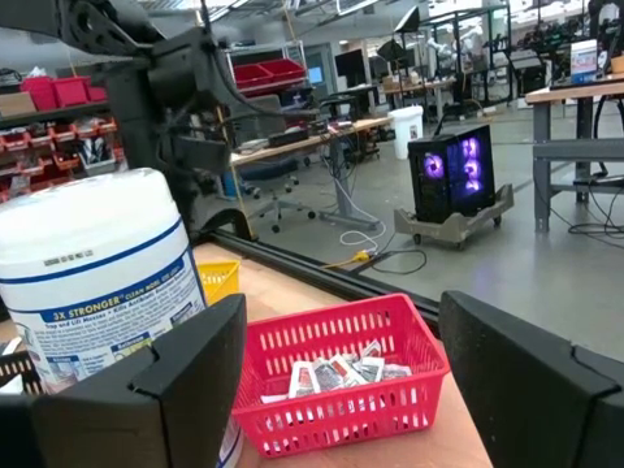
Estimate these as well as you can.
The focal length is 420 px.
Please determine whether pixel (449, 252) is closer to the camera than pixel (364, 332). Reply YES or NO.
NO.
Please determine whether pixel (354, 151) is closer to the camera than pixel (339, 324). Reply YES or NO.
NO.
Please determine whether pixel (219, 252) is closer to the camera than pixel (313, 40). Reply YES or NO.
YES.
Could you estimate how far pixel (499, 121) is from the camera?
456 cm.
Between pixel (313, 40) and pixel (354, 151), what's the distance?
152 cm.
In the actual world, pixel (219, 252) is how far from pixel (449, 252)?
182 cm.
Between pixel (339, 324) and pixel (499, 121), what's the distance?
481 cm.
